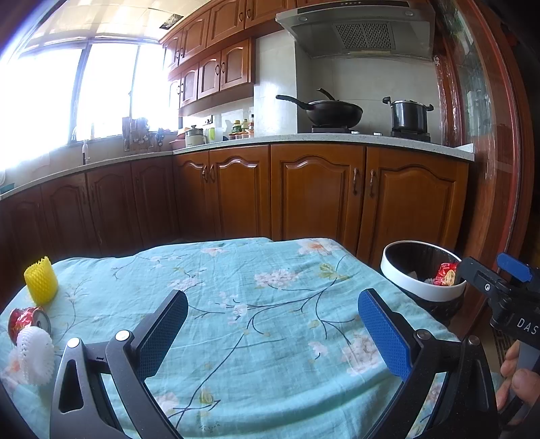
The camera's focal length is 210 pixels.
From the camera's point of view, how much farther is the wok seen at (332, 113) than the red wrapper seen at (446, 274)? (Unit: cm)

60.3 centimeters

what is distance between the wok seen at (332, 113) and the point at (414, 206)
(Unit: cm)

60.0 centimeters

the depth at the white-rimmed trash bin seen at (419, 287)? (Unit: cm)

27.7 centimeters

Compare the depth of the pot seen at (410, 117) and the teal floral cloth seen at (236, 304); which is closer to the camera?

The teal floral cloth

